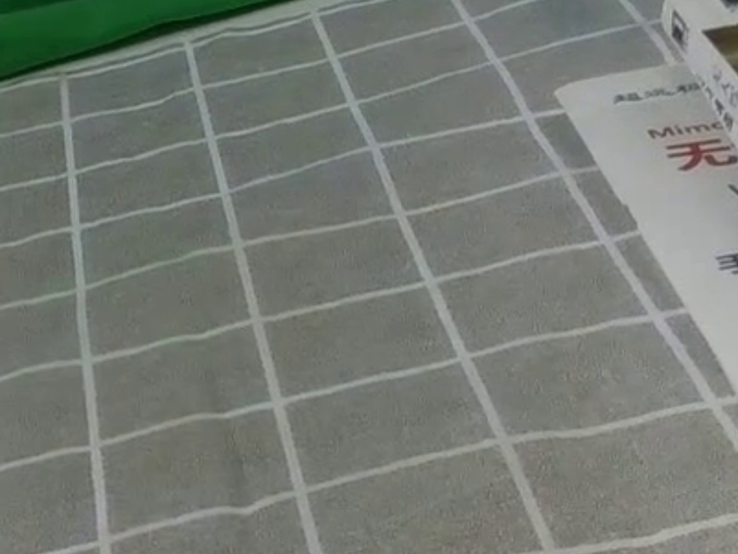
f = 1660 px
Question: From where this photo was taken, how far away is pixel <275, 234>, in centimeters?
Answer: around 46.7 centimeters

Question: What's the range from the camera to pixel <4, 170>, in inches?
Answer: around 20.9 inches

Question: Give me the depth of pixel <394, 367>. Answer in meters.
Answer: around 0.404 meters

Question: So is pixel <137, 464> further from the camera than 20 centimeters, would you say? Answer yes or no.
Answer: yes

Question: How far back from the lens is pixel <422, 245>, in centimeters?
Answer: around 44.8 centimeters

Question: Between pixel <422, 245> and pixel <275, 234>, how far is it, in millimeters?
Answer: around 44 millimeters

